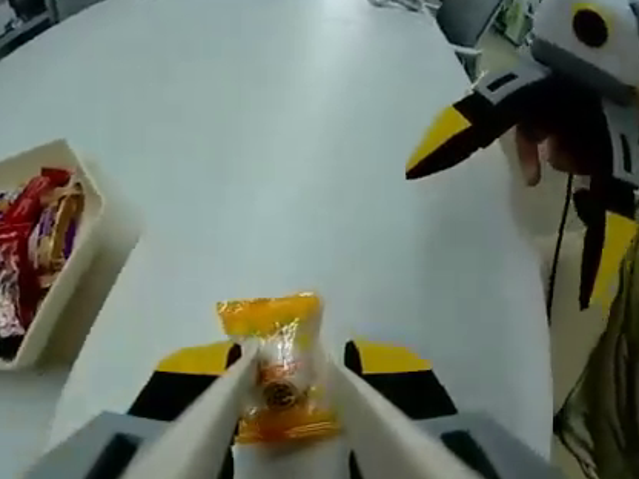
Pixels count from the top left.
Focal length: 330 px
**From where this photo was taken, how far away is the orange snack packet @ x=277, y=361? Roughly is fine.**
14 centimetres

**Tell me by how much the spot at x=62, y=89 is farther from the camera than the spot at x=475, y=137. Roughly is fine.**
15 centimetres

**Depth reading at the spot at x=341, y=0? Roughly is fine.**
59 centimetres

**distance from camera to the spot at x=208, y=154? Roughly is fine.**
24 centimetres

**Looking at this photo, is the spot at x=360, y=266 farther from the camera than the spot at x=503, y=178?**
nope

